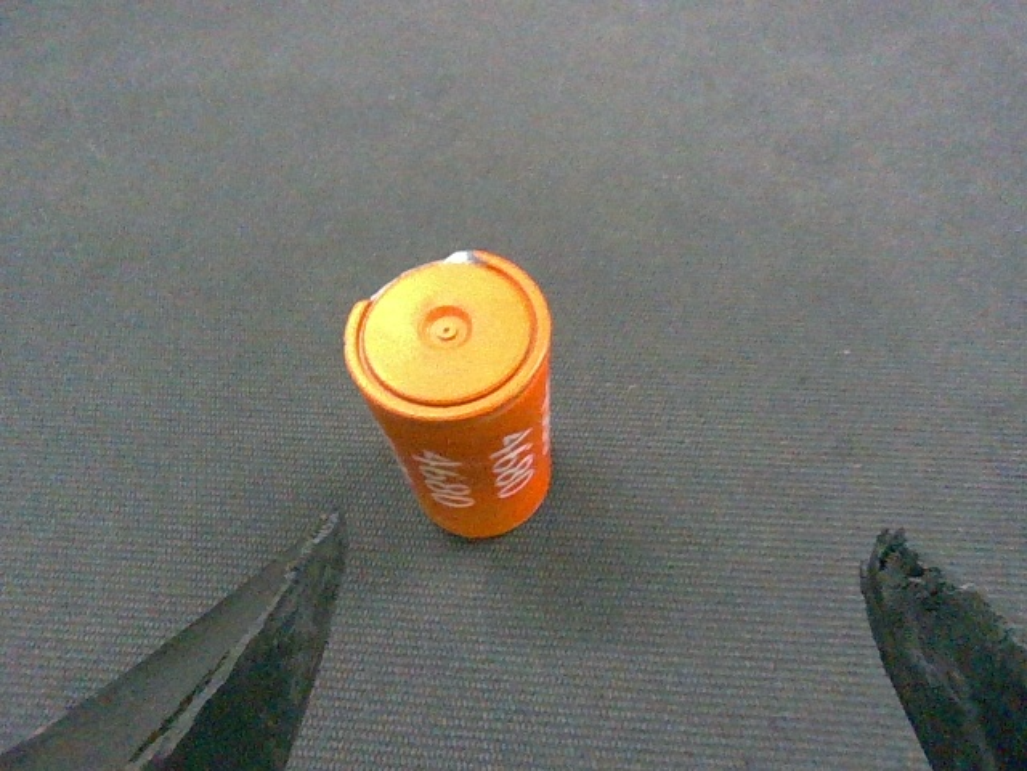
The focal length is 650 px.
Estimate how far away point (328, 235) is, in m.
0.27
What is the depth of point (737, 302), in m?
0.25
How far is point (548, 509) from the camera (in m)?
0.21
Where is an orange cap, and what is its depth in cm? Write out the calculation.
Pixel: (446, 349)
Opposite edges: (389, 438), (548, 352)
Span in pixels = √((548 − 389)² + (438 − 352)²) = 181 px
True span ≈ 4.1 cm
Depth = focal length × true span ÷ span in pixels = 650 × 4.1 ÷ 181 = 14.7 cm
